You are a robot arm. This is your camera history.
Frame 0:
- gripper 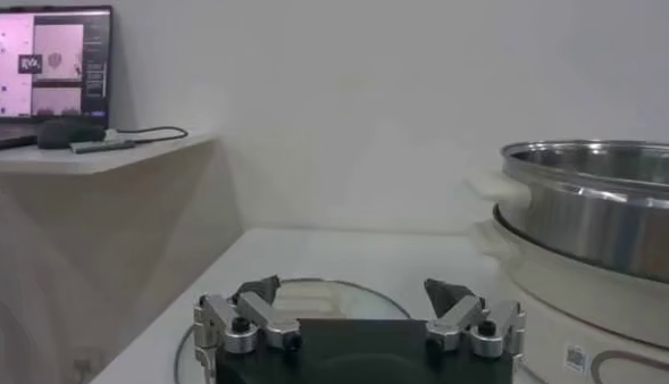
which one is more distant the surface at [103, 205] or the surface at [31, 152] The surface at [103, 205].
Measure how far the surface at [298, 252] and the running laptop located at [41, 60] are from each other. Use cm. 68.3 centimetres.
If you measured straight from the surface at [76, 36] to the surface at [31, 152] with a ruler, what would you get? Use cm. 38.3 centimetres.
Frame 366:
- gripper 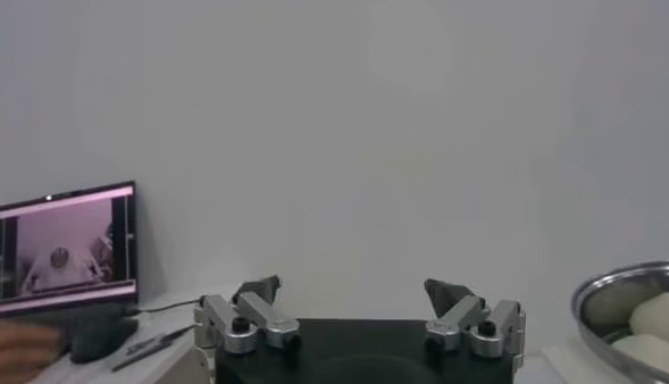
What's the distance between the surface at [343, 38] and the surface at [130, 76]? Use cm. 47.0 centimetres.
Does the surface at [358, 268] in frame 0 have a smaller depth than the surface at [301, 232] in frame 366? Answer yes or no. Yes.
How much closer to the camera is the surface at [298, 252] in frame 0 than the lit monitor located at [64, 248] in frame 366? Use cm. 10.8 centimetres.
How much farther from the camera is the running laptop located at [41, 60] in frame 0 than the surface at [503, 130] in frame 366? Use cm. 11.9 centimetres.
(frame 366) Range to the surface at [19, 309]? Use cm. 79.6 centimetres.
